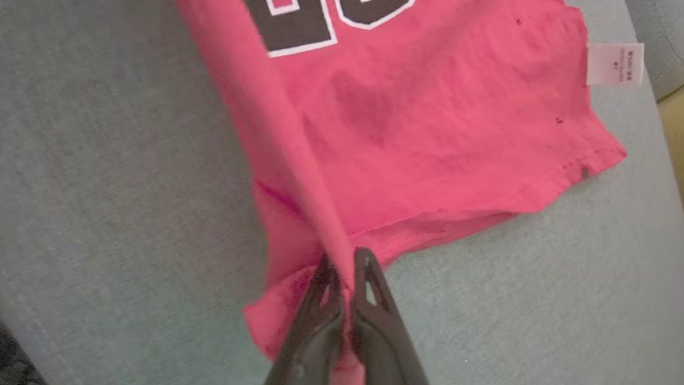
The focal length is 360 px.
Need depth of point column 480, row 149 from the camera. A rough figure will do. Spell it out.

Two hundred eight millimetres.

Could you estimate how far point column 600, row 203 is from the camera? A rough figure will do. Spell it out.

Two hundred sixty-five millimetres.

What's the camera depth reading for point column 562, row 341? A rough figure will do. Spell it out.

Two hundred thirty-eight millimetres.

What's the extra depth of point column 532, row 383 beyond point column 34, row 22? A rough figure will do. Spell it out.

Eighty millimetres.

How far does point column 590, row 59 lie from the point of view of this shot? A rough figure will do. Spell it out.

Two hundred forty-two millimetres.

